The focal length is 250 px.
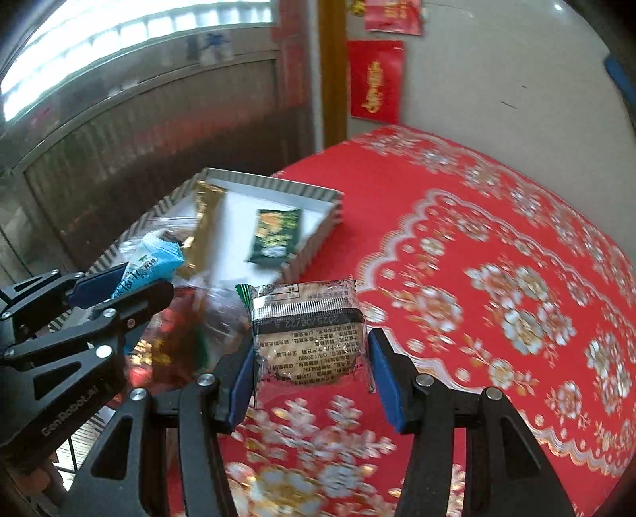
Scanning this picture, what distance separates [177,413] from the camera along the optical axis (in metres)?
0.061

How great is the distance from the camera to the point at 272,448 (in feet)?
0.438

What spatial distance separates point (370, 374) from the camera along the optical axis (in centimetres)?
10.6

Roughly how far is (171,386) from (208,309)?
0.065 meters

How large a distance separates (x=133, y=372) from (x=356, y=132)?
0.794 metres

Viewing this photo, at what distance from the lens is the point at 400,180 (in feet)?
1.134

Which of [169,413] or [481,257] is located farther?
[481,257]

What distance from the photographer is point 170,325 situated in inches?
5.52

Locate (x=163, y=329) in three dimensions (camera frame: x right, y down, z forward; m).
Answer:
(-0.101, 0.040, 0.137)

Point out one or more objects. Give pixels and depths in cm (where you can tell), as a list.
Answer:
- red tablecloth [496,278]: 21.6 cm
- blue packet [153,262]: 11.9 cm
- tray [278,186]: 28.7 cm
- clear-wrapped brown cookie packet [308,334]

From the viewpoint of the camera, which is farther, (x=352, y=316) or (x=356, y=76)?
(x=356, y=76)

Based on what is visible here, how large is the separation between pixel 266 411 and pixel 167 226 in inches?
8.46

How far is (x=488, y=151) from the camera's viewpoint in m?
0.447

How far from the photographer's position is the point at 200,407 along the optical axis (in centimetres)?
6.1

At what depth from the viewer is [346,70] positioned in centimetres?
53.9

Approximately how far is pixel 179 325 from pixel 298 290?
3.70 inches

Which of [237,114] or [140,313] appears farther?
[237,114]

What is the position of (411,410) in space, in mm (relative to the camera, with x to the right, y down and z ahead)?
(30, 44, 63)
